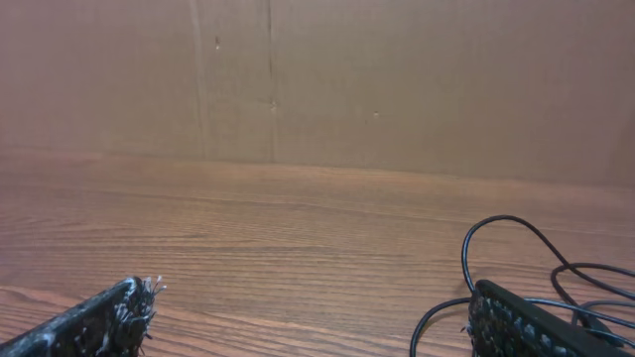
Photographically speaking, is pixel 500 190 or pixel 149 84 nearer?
pixel 500 190

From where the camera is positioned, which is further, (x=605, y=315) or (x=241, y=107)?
(x=241, y=107)

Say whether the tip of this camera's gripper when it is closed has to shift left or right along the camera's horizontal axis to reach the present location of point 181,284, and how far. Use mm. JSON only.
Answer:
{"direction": "left", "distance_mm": 146}

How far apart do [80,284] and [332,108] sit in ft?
1.484

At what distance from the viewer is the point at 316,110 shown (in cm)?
60.2

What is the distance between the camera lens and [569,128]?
553 mm

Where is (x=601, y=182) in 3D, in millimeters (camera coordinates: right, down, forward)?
(526, 11, 584)

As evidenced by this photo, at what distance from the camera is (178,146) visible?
2.213ft

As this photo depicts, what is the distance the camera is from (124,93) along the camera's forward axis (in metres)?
0.642

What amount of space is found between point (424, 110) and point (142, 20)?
0.533m

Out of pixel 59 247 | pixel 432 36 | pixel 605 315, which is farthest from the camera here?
pixel 432 36

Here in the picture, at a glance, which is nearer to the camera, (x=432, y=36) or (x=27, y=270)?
(x=27, y=270)

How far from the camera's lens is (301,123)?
0.617 meters

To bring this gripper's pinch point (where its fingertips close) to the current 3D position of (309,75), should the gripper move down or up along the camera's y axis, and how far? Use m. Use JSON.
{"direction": "up", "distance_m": 0.216}

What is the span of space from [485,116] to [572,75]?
0.462 ft

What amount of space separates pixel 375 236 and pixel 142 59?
53.8 centimetres

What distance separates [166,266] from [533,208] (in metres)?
0.538

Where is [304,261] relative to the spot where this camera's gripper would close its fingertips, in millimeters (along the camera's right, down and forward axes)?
(-12, 66, 291)

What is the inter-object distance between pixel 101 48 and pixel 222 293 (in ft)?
1.808

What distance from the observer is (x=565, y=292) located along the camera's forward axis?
0.341 meters

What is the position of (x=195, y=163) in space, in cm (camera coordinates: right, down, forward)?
(-24.0, -2.8, 65.1)

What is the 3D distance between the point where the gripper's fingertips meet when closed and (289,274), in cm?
28.3

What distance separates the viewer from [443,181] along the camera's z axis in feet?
1.922

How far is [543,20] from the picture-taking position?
0.495 m

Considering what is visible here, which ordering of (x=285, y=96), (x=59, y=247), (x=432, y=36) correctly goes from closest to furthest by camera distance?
(x=59, y=247)
(x=432, y=36)
(x=285, y=96)

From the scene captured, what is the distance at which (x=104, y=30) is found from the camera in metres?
0.593

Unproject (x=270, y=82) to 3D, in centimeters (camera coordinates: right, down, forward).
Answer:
(-8.1, -17.3, 59.2)
